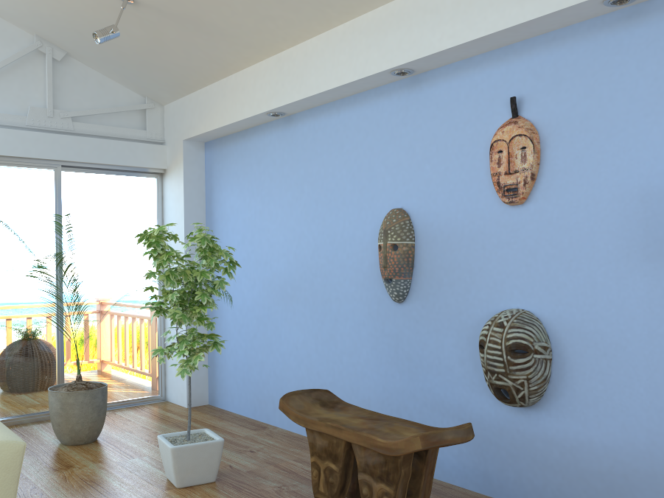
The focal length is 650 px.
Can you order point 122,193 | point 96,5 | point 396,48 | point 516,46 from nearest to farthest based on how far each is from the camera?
point 516,46
point 396,48
point 96,5
point 122,193

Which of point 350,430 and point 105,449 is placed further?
point 105,449

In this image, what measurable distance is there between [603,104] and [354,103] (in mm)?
1611

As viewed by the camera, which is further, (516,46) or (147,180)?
(147,180)

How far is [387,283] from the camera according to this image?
3.68 m

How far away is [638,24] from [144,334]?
4342mm

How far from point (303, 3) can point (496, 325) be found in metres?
2.08

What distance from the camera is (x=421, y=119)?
360 centimetres

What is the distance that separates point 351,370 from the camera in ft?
13.2

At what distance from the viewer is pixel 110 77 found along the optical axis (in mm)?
5368

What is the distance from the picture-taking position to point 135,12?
4.29 metres

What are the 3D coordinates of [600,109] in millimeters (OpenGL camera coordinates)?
(1138, 591, -2809)

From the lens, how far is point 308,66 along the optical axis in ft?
13.3

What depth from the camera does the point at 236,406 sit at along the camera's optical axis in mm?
5095

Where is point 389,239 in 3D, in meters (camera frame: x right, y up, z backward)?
(0.32, 0.05, -3.64)

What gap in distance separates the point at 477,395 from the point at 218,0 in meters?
2.70

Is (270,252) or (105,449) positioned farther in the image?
(270,252)

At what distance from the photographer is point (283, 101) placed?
14.0 ft

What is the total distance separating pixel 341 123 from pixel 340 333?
1.32 m

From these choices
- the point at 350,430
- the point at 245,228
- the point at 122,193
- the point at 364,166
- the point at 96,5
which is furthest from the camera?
the point at 122,193

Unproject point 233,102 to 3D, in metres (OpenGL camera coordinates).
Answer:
(-0.71, 1.06, -4.73)

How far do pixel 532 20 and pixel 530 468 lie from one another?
202cm

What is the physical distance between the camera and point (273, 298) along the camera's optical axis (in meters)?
4.69
